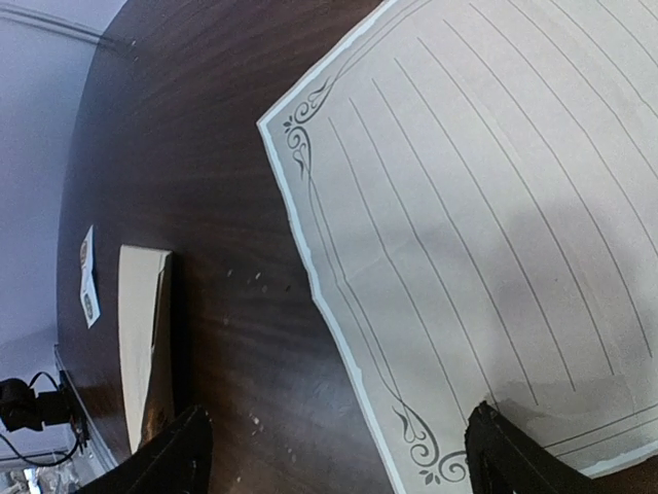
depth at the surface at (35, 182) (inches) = 21
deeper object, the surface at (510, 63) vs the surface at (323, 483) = surface at (323, 483)
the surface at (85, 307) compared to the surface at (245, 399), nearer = surface at (245, 399)
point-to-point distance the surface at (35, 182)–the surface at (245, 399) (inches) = 29
